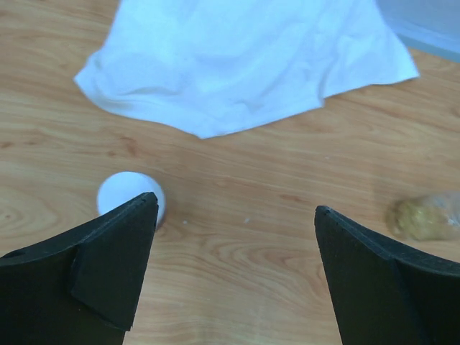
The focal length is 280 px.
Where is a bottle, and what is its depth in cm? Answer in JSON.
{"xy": [430, 217], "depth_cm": 27.8}
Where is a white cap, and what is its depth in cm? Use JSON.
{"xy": [123, 186], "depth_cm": 19.7}
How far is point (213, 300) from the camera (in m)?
0.273
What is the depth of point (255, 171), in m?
0.316
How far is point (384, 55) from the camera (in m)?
0.354
